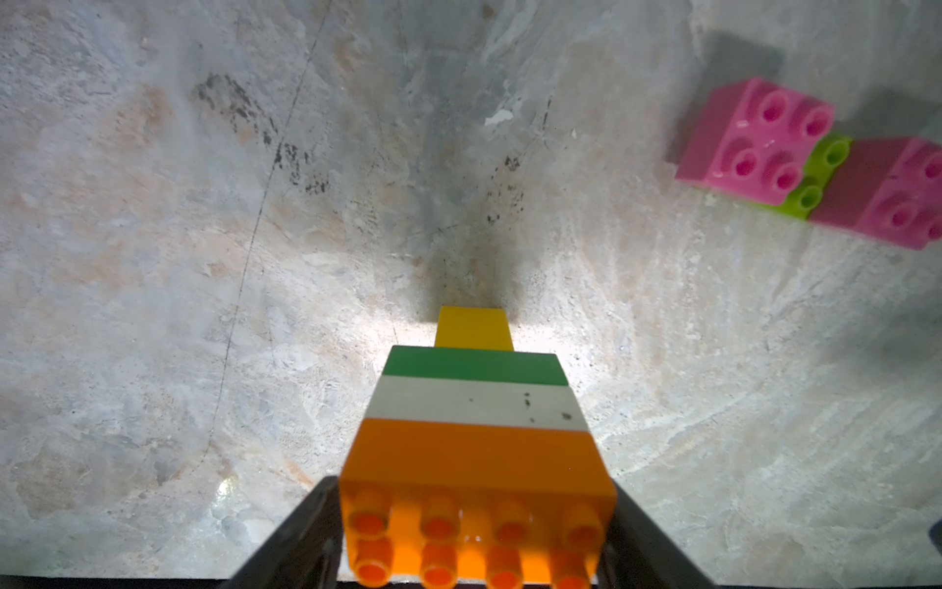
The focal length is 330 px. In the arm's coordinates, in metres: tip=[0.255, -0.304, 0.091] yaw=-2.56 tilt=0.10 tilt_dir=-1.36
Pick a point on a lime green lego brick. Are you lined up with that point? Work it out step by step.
Lime green lego brick: at (427, 362)
Going straight down, the gripper lands at: (466, 489)
Offset right in the image ≈ -0.012 m
Offset up in the image ≈ 0.022 m
Image right, in the arm's axes = (cos(yaw), sin(yaw)) = (cos(-2.56), sin(-2.56)) = (-0.836, -0.549)
Image up, in the arm's axes = (-sin(yaw), cos(yaw)) = (0.549, -0.836)
Move = offset right × image right + offset up × image up = -0.012 × (-0.836, -0.549) + 0.022 × (0.549, -0.836) = (0.022, -0.012) m
Target = tip + move = (0.255, -0.304) + (0.022, -0.012) = (0.277, -0.316) m
Distance to move = √(0.022² + (-0.012)²) = 0.025 m
Lined up (within 0.02 m)? 0.025 ≥ 0.02, so no
